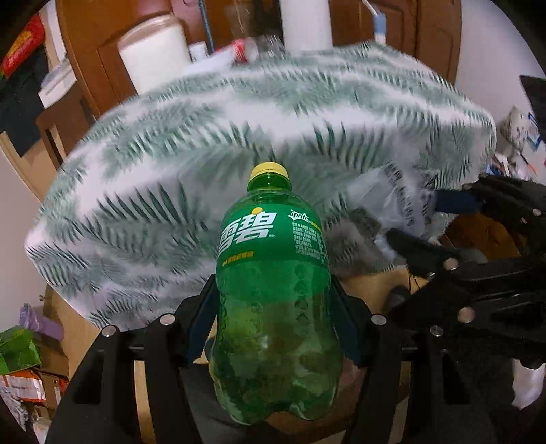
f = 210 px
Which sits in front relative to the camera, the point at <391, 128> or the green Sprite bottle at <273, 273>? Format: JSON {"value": "green Sprite bottle at <273, 273>"}
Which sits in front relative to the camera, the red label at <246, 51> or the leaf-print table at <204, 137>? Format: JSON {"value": "leaf-print table"}
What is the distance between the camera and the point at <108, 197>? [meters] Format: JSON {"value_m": 0.146}
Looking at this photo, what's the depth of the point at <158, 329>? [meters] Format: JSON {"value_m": 0.066}
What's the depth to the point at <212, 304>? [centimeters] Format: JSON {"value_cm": 9.3}
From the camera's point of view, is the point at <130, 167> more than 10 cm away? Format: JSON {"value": true}
